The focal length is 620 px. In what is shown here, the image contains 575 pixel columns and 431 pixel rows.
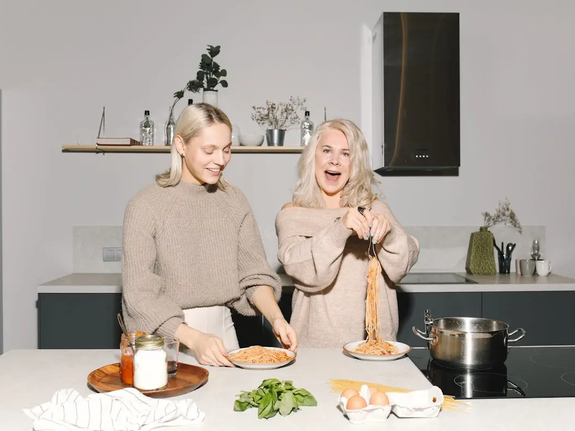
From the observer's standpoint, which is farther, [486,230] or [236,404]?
[486,230]

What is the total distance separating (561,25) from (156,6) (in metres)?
2.61

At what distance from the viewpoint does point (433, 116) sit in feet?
11.7

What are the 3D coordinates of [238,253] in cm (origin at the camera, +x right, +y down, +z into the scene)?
(-17, 14, 222)

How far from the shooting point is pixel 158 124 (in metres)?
3.94

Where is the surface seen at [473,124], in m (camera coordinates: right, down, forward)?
(1.20, -0.59, 3.99)

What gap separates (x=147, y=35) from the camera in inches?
155

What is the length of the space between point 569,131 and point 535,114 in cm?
25

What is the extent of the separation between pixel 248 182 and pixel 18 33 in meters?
1.69

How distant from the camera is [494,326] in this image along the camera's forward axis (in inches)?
73.9

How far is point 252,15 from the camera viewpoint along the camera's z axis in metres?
3.96

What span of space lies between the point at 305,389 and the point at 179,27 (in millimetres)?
3042

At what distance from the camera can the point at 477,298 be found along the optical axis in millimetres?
3438

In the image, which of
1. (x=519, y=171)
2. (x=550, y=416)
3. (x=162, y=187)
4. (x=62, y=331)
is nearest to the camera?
(x=550, y=416)

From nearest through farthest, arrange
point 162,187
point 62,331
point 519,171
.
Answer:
point 162,187 < point 62,331 < point 519,171

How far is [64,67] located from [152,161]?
793mm

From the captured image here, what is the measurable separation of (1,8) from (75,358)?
286cm

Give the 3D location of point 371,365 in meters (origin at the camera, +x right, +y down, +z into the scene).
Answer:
(0.24, 0.43, 1.76)

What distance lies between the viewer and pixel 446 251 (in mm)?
4030

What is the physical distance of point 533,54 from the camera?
3999 mm

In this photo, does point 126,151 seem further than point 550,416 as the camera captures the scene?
Yes

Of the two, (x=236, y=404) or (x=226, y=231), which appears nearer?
(x=236, y=404)

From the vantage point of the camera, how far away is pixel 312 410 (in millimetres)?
1409
